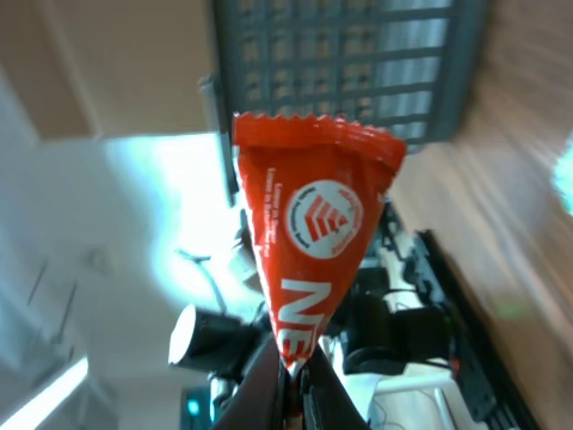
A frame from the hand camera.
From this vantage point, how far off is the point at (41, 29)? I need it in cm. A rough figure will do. 70 centimetres.
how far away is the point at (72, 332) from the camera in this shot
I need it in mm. 3713 millimetres.
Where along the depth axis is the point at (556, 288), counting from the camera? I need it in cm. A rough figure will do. 32 centimetres.
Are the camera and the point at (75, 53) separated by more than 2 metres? No.
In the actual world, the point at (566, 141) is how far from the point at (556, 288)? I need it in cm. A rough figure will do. 12 centimetres.
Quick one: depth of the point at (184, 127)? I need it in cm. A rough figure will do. 85 centimetres.
